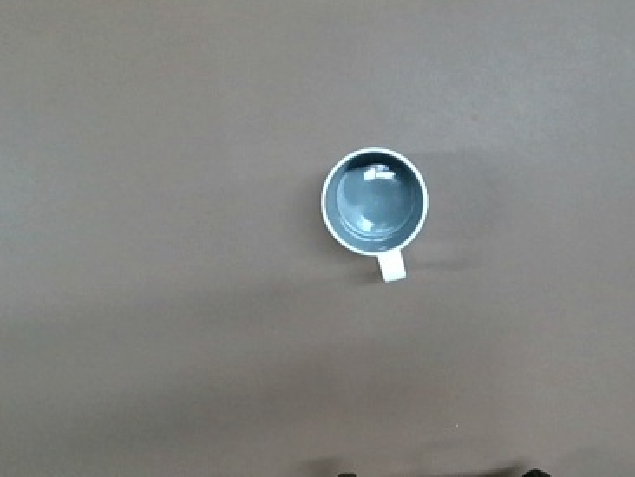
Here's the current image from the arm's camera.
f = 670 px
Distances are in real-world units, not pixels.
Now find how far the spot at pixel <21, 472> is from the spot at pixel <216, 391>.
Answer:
Approx. 21.2 cm.
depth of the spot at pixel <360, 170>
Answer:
Approx. 56.7 cm.
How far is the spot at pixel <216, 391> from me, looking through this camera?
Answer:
Approx. 64.5 cm.
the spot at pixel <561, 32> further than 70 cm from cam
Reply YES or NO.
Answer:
NO.
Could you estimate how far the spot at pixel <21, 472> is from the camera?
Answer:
Approx. 67.4 cm.
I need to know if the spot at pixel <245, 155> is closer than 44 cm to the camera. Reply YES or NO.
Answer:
NO.
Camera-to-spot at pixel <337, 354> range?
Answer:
Approx. 62.9 cm.
